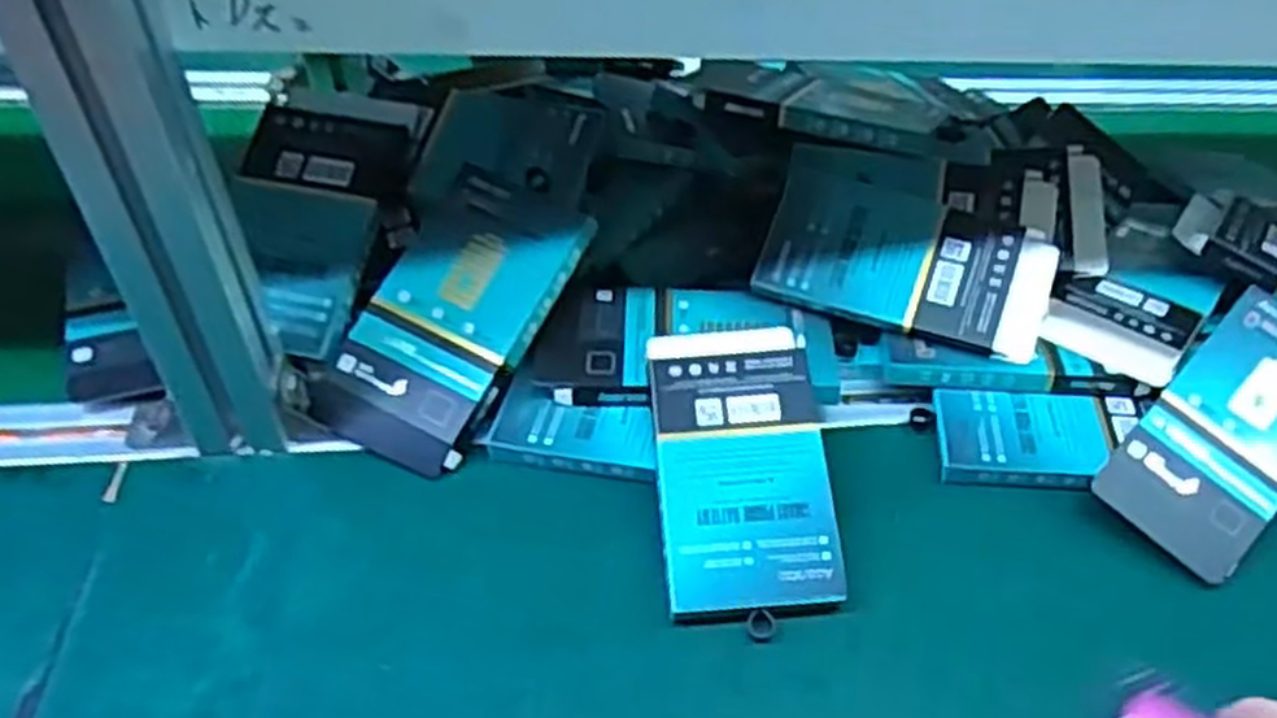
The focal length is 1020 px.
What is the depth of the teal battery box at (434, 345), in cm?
50.9
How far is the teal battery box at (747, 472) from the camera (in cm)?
48.2
